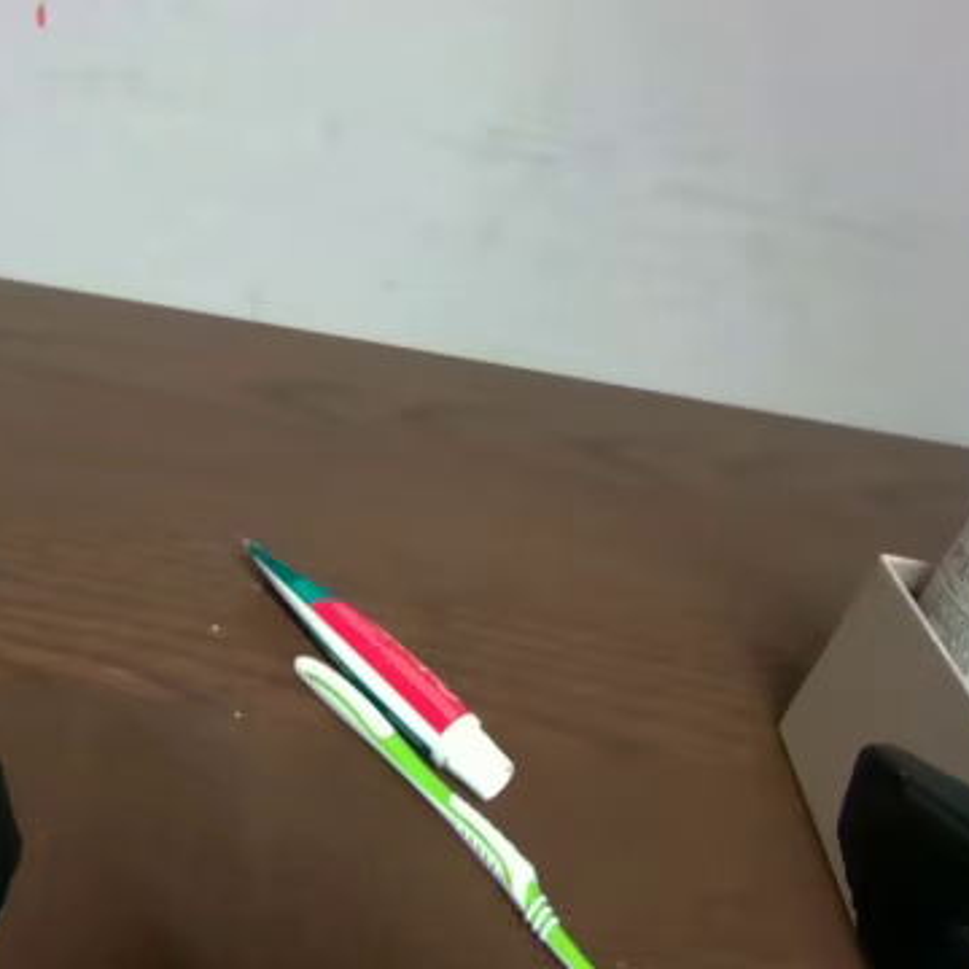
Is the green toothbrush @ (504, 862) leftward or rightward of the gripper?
right
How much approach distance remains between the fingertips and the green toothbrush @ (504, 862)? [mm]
125 millimeters
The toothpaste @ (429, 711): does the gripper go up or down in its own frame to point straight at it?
down
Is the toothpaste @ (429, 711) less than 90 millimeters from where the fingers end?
no
